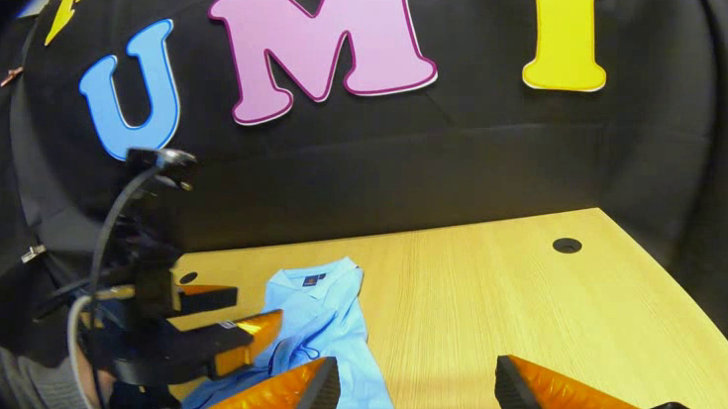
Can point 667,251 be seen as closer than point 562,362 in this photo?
No

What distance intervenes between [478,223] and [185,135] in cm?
63.7

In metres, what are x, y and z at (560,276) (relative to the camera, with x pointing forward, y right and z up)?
(0.365, 0.266, -0.111)

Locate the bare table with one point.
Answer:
[570,323]

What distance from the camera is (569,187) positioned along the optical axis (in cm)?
53.9

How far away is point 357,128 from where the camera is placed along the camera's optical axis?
0.541 m

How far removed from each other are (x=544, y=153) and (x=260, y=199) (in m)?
0.574

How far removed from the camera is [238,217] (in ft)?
2.247

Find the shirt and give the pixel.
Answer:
(347, 393)

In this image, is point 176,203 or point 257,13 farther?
point 176,203

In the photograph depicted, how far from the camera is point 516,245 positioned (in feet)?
1.570

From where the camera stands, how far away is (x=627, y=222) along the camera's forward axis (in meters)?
0.531

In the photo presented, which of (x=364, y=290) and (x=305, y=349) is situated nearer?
(x=305, y=349)

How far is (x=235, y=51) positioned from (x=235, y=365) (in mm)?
538

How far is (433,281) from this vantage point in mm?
444

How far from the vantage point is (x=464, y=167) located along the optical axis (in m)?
0.558

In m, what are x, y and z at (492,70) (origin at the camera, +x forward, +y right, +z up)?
(0.452, 0.202, 0.254)

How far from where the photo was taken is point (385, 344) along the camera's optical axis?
1.122ft

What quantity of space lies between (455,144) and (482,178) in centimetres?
9.6
